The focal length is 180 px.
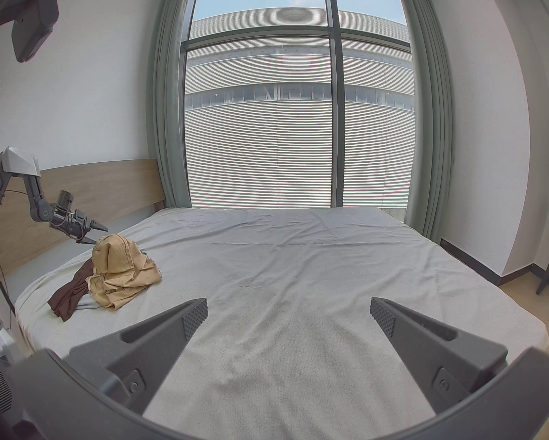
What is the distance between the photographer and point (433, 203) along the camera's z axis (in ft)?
4.046

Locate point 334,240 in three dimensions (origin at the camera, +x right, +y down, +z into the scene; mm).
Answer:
(295, 103, 842)

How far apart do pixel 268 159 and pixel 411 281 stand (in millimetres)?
1384

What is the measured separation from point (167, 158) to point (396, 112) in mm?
2108

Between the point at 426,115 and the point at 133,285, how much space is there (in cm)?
217.3

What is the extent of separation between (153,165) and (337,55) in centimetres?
187.9

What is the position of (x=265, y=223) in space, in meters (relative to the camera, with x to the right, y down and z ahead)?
(-0.056, 0.019, 1.128)

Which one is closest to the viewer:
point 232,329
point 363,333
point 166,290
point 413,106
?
point 363,333

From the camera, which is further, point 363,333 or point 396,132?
point 396,132

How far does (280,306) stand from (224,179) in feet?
4.476

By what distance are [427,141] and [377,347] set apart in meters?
1.664

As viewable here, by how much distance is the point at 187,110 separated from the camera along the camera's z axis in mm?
1423

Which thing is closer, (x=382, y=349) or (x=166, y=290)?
(x=382, y=349)

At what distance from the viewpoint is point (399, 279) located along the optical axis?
1.645 ft

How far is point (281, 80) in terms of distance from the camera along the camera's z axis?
4.259ft

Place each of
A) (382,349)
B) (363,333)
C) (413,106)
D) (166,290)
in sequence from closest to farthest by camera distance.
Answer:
(382,349) → (363,333) → (166,290) → (413,106)

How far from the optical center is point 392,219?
1.095m

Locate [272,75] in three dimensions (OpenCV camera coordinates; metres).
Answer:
(-0.035, -1.289, 1.286)

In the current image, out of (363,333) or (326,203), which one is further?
(326,203)

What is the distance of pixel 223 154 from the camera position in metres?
1.524

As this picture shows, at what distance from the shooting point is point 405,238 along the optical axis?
80.0 centimetres

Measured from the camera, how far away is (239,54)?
123.5 cm

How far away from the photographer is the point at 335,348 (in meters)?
0.321
